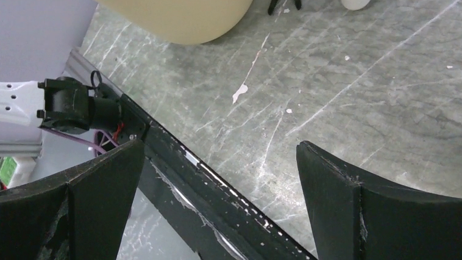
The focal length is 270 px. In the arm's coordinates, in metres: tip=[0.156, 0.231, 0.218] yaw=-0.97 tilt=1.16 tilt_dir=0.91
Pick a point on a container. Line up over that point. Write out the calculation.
Container: at (186, 3)
Where the gripper would land: (324, 154)
Offset right in the image ≈ -0.116 m
Offset up in the image ≈ 0.178 m
Image right, in the arm's axes = (cos(yaw), sin(yaw)) = (cos(-0.97), sin(-0.97)) = (0.565, -0.825)
Image up, in the arm's axes = (-sin(yaw), cos(yaw)) = (0.825, 0.565)
Move = offset right · image right + offset up · image up = -0.116 · (0.565, -0.825) + 0.178 · (0.825, 0.565) = (0.081, 0.196) m
New position = tip + move = (0.156, 0.231) + (0.081, 0.196) = (0.237, 0.427) m
Distance to move = √(0.081² + 0.196²) = 0.212 m
Lined up before moving (within 0.02 m)? 0.212 ≥ 0.02, so no
